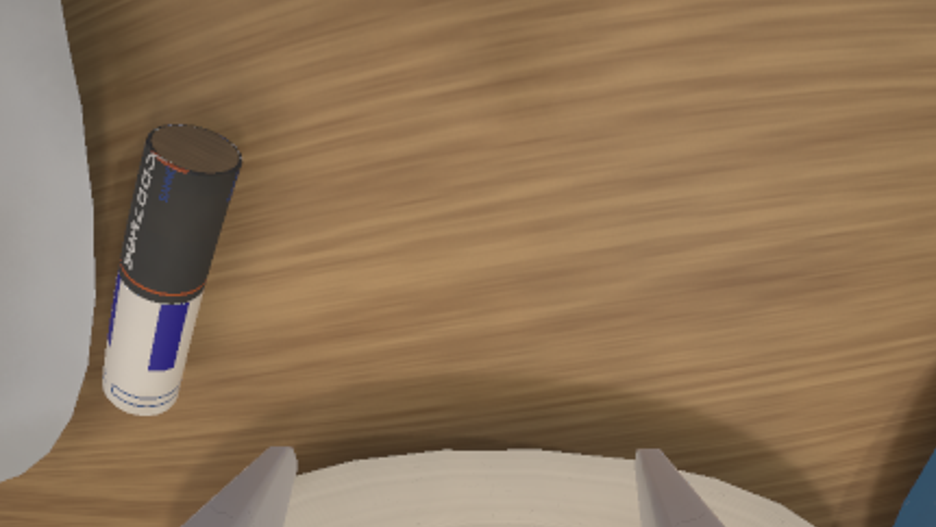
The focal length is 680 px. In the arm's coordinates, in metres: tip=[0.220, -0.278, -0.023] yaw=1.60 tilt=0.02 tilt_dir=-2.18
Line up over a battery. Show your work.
Battery: at (166, 262)
Going straight down, the gripper lands at: (490, 243)
Error right in the image ≈ -0.066 m
Error up in the image ≈ 0.007 m (measured parallel to the ground, though from here the point appears below the landing spot)
Image right, in the arm's axes = (cos(yaw), sin(yaw)) = (cos(1.60), sin(1.60)) = (-0.029, 1.000)
Image up, in the arm's axes = (-sin(yaw), cos(yaw)) = (-1.000, -0.029)
Move = error right * image right + error up * image up = -0.066 * (-0.029, 1.000) + 0.007 * (-1.000, -0.029) = (-0.005, -0.066) m
Goal = tip + move = (0.220, -0.278) + (-0.005, -0.066) = (0.215, -0.344) m
Distance to move = sqrt((-0.005)^2 + (-0.066)^2) = 0.066 m
Lined up already (within 0.02 m)? 0.066 >= 0.02, so no
